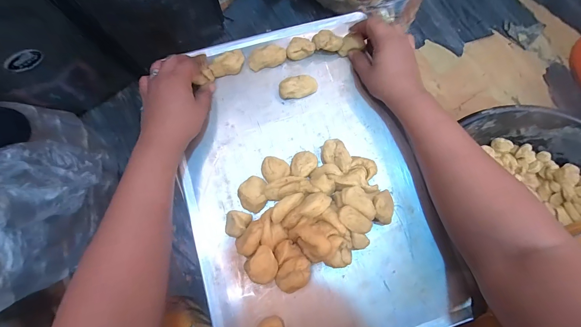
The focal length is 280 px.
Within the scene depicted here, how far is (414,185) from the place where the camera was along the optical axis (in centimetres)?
37.6

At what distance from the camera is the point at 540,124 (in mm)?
654

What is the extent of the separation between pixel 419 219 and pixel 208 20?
2.298 ft

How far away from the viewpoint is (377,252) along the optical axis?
0.357 meters

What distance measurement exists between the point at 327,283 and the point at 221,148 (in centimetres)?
22.4

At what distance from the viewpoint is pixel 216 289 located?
34.2cm

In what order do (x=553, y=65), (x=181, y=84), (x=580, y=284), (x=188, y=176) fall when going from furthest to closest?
(x=553, y=65), (x=188, y=176), (x=181, y=84), (x=580, y=284)

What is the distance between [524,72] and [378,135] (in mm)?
768

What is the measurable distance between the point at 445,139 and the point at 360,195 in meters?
0.116

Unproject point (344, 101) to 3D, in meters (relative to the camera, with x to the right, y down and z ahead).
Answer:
(0.079, -0.090, 0.401)

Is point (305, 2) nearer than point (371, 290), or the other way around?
point (371, 290)

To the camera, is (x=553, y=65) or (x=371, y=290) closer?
(x=371, y=290)

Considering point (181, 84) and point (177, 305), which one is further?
point (177, 305)

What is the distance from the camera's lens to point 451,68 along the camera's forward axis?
2.784ft

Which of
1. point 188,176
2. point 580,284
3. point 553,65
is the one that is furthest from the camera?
point 553,65

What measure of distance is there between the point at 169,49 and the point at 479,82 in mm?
911

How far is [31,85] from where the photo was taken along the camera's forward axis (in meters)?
0.615

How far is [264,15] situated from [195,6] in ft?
0.806

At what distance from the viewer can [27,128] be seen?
50.1 cm

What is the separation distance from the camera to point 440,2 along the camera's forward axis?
883 mm

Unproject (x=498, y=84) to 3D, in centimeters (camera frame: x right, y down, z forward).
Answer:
(63.1, -24.1, 83.1)

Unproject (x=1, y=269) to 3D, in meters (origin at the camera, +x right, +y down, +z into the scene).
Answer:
(-0.377, 0.138, 0.366)

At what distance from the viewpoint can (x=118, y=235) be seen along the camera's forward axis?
27.1 cm
